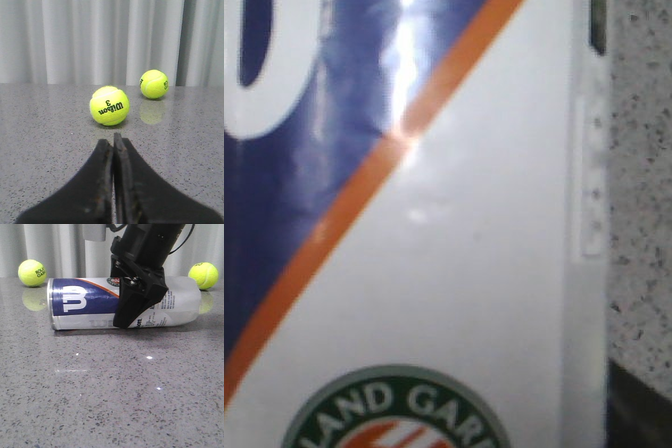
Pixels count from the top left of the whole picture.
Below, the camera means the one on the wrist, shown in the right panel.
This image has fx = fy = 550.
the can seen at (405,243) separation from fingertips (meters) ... 0.06
